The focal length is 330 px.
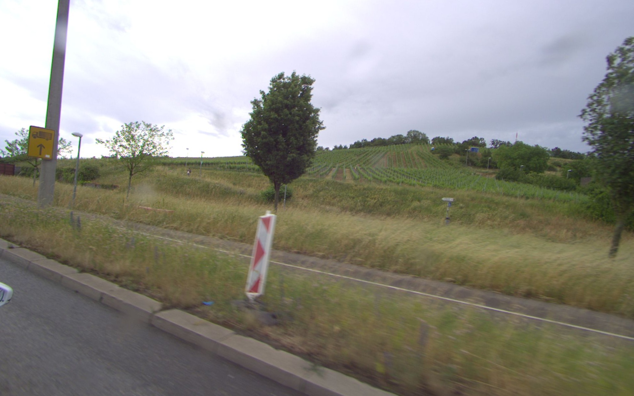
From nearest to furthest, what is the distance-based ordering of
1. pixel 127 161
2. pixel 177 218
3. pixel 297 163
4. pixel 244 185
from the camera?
pixel 177 218
pixel 297 163
pixel 127 161
pixel 244 185

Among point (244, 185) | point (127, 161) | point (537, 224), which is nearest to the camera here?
point (127, 161)

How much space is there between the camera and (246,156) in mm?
15529

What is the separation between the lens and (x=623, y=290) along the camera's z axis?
24.5 ft

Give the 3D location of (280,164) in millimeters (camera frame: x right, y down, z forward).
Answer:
(-1768, -1939, 15314)

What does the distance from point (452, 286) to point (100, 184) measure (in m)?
48.2

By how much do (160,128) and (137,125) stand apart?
234cm

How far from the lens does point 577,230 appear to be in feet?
91.4

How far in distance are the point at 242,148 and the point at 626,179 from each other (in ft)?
45.6

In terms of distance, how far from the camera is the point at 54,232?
7085mm

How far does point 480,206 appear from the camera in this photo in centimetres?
3168

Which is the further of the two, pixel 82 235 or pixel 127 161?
pixel 127 161

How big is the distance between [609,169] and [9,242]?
15418 millimetres

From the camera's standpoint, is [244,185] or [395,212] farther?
[244,185]

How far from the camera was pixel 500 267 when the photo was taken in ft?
27.5

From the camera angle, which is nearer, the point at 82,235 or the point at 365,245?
the point at 82,235

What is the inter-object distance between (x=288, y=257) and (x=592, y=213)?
109 ft

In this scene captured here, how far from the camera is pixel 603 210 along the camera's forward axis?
98.1 feet

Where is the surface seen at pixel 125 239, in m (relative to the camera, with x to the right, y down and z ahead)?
(-3.77, 0.62, 6.38)

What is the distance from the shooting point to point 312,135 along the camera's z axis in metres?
15.9

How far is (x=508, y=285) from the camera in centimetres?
812

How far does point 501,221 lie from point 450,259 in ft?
75.6

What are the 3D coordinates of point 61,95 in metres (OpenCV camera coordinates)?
(-8.12, -3.39, 10.28)
